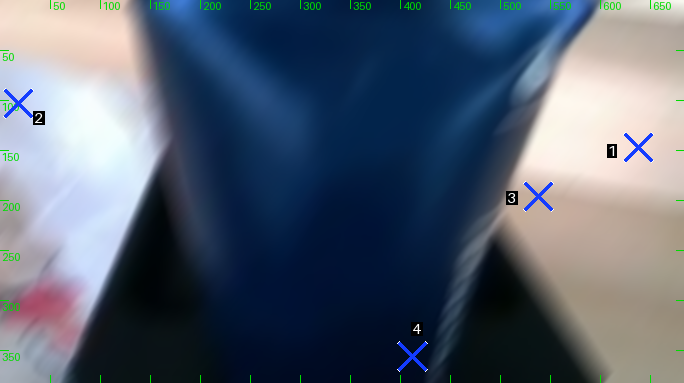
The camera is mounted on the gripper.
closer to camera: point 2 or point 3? When point 2 and point 3 are compared by distance to the camera, the closer is point 2.
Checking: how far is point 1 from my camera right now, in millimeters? Point 1 lies at roughly 515 millimeters from the camera.
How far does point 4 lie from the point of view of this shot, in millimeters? The distance from the camera to point 4 is 68 millimeters.
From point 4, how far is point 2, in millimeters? The distance separating point 4 and point 2 is roughly 375 millimeters.
